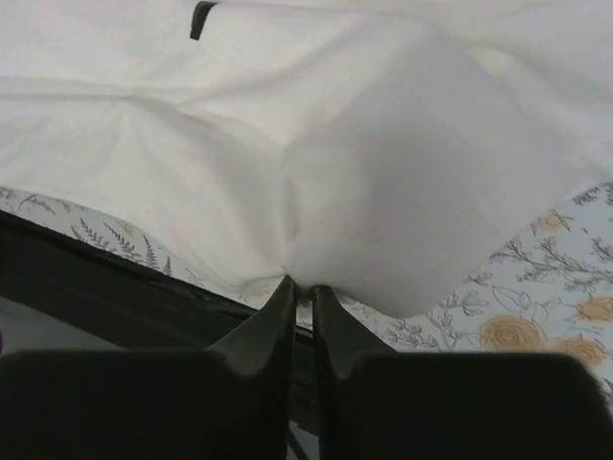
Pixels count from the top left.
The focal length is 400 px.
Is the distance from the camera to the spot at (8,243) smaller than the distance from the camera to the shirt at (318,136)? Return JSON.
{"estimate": false}

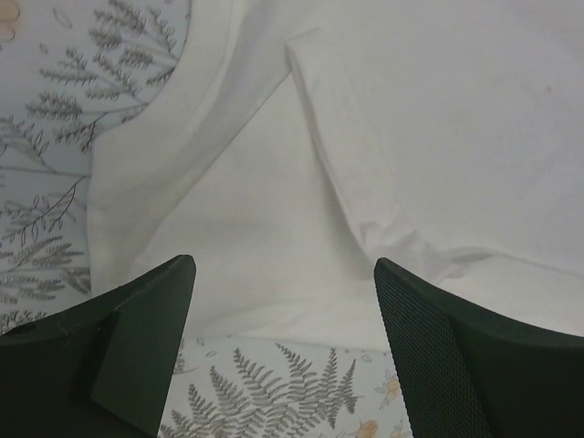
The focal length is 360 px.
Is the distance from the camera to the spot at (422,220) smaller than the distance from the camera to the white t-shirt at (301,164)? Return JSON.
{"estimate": false}

